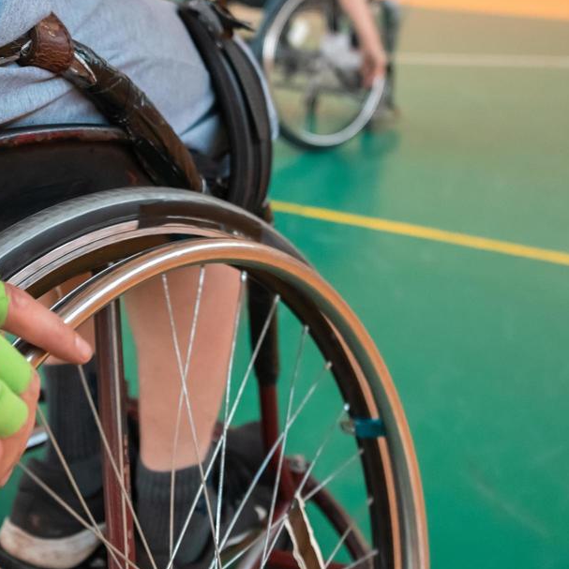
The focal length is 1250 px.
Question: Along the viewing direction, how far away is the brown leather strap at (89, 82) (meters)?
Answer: 1.07

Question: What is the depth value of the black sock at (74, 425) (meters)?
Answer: 1.58

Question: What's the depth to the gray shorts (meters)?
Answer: 1.07

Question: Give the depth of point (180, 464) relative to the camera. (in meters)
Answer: 1.39

